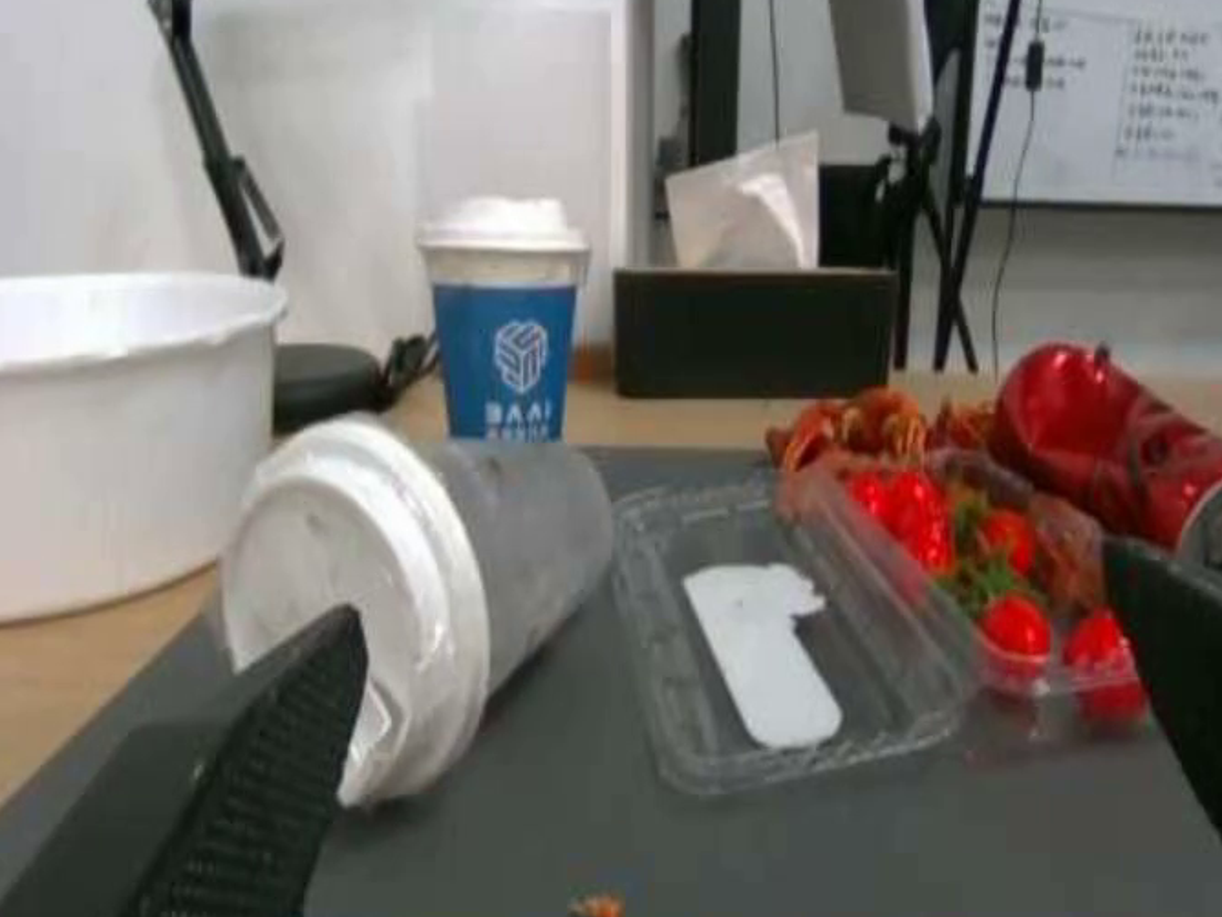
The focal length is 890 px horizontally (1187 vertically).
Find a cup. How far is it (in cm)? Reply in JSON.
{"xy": [505, 262], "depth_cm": 42.7}
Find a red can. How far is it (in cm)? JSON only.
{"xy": [1078, 427], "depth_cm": 45.7}
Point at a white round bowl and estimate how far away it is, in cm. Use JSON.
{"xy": [6, 449], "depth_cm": 35.4}
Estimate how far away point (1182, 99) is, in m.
2.345
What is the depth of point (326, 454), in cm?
25.9
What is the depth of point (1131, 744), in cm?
30.6
